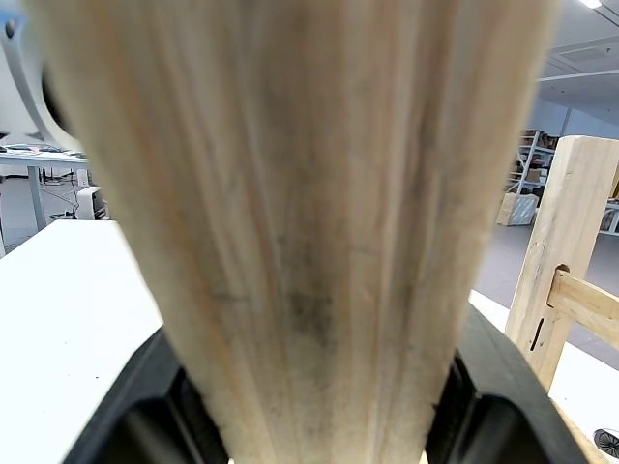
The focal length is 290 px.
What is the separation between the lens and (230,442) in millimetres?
63

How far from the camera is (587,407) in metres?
0.282

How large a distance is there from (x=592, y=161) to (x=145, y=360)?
0.272 meters

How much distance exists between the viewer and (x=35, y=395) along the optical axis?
240 millimetres

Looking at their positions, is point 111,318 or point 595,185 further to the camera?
point 111,318

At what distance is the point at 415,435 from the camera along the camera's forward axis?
6.4 centimetres

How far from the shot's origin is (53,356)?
28.3cm

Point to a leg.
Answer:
[309,193]

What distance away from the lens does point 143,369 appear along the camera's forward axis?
63 millimetres

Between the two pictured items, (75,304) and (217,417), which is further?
(75,304)

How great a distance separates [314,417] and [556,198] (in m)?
0.221

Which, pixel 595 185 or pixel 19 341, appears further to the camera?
pixel 19 341

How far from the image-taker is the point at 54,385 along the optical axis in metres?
0.252

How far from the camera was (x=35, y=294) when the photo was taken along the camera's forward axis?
37.7cm

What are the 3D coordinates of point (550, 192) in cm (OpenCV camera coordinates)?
(16.1, -3.8, 20.6)

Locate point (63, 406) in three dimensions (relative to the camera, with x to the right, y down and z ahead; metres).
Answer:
(-0.207, 0.129, 0.234)

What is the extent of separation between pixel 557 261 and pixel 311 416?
21.5 centimetres

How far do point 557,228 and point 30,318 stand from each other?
517mm
